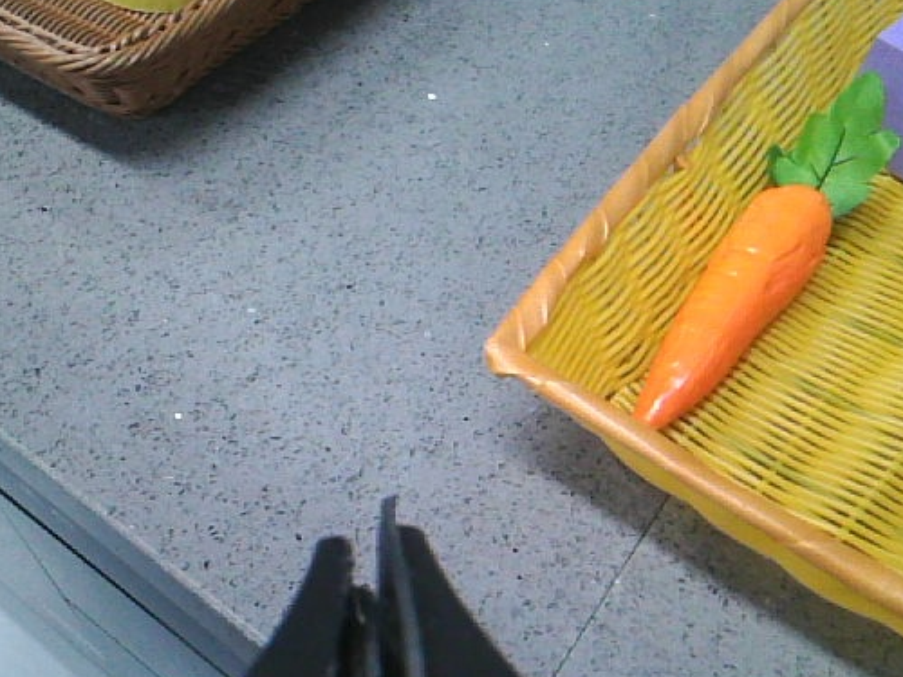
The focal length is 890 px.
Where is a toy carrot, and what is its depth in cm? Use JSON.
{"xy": [768, 255], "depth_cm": 36.1}
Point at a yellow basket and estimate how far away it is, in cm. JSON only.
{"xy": [808, 457], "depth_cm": 34.5}
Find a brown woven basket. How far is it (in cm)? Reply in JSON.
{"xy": [78, 55], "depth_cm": 40.9}
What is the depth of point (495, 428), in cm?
36.2
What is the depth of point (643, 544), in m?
0.331
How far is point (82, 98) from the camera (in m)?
0.460
